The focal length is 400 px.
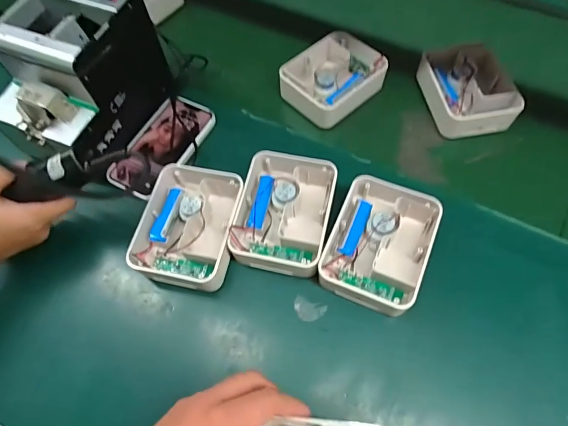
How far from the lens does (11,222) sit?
36.7 cm

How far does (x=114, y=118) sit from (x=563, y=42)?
74.4 centimetres

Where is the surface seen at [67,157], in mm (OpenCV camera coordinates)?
(-207, -54, 379)

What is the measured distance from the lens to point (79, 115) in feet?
1.459

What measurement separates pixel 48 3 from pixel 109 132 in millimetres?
162

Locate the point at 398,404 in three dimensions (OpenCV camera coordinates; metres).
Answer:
(0.108, 0.181, 0.374)

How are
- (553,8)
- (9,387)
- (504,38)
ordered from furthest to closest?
(504,38) > (553,8) > (9,387)

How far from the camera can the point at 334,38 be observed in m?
0.570

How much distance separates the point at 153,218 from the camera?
0.438 meters

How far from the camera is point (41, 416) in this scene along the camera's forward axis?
0.391 meters

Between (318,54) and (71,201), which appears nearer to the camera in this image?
(71,201)

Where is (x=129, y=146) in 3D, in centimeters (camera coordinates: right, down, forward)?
(-19.7, -8.6, 50.8)

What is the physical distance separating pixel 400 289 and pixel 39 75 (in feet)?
1.515

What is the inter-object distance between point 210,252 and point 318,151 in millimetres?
194

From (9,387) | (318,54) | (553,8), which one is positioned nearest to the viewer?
(9,387)

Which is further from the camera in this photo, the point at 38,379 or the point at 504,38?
the point at 504,38

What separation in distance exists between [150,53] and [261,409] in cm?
42.8

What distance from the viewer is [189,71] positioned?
1.841 ft

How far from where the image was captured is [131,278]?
44.5 cm

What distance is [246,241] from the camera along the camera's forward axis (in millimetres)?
451

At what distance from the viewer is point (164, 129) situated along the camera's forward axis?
1.711ft

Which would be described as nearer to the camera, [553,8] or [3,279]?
[3,279]

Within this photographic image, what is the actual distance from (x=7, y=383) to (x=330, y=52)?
554 millimetres
